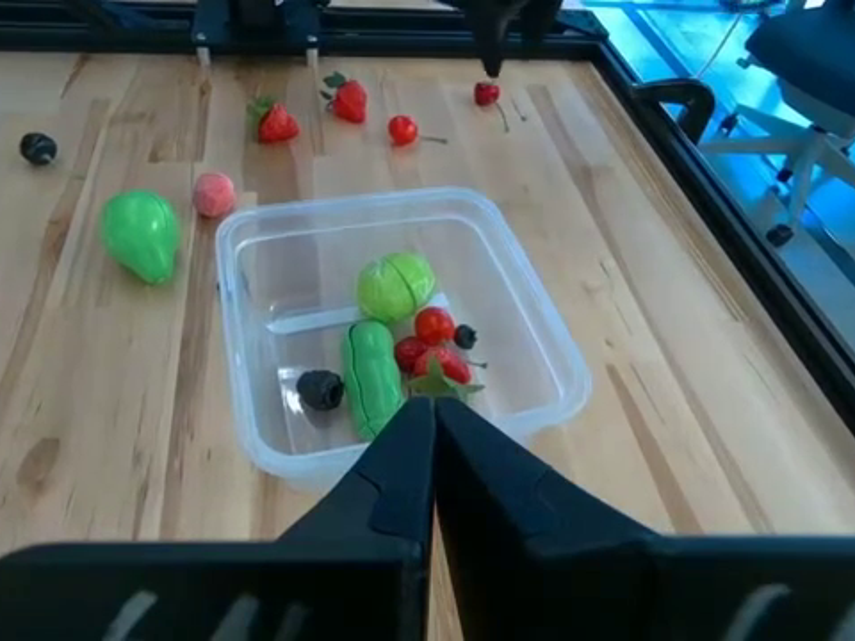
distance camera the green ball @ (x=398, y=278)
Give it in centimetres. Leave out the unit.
35.8
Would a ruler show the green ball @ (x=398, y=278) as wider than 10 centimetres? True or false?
False
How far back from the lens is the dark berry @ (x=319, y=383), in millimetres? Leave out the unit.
325
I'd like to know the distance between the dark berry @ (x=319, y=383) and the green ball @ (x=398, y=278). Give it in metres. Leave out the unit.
0.083
